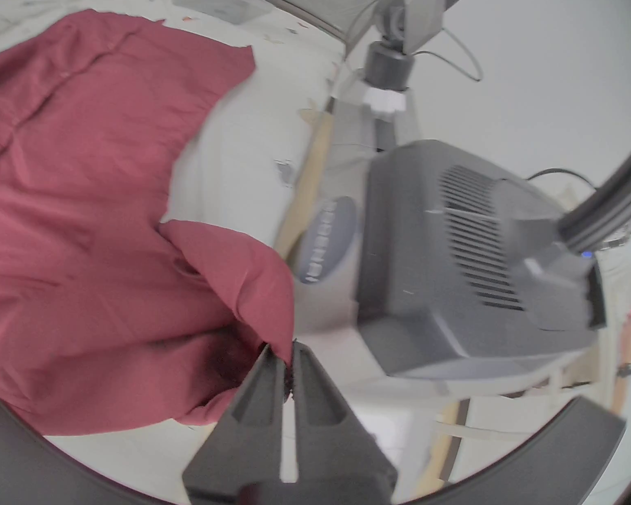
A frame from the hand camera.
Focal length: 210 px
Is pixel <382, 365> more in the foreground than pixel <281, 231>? yes
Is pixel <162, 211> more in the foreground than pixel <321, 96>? yes
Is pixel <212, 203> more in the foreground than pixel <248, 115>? yes
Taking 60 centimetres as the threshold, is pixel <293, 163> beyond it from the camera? no
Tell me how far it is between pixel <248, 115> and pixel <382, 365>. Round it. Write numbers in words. thirty-one centimetres
